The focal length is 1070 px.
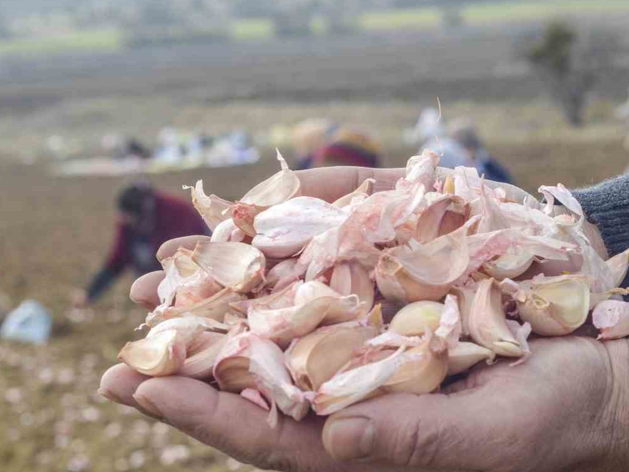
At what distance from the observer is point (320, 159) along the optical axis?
5110mm

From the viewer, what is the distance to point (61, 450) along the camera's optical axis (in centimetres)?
506

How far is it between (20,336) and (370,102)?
1850 cm

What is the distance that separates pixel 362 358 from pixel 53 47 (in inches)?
2437

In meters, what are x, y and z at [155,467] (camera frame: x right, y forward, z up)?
(-0.70, 4.75, -1.02)

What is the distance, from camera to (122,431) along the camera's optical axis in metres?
5.22

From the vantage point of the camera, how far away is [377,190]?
216 cm

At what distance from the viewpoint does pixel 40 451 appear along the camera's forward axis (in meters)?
5.10

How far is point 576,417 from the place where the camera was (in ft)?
5.46

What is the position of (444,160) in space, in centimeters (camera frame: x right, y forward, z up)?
(61, 498, 35)

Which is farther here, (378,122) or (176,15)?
(176,15)

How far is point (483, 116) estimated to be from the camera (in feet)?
70.6

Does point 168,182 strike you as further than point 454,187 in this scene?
Yes

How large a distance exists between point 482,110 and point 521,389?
21243mm

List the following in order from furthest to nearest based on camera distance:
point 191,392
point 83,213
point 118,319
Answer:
point 83,213, point 118,319, point 191,392

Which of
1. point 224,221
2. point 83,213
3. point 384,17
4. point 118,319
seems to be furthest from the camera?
point 384,17

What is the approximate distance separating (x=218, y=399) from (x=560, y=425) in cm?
53

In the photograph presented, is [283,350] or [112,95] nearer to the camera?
[283,350]

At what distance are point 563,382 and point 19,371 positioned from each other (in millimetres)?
5293

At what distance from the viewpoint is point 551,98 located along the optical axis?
23687mm

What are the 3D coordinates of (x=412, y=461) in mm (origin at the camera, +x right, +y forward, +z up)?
(144, 1569, -333)

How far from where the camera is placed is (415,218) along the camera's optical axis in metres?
1.88

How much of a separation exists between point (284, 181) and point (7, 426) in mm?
3848
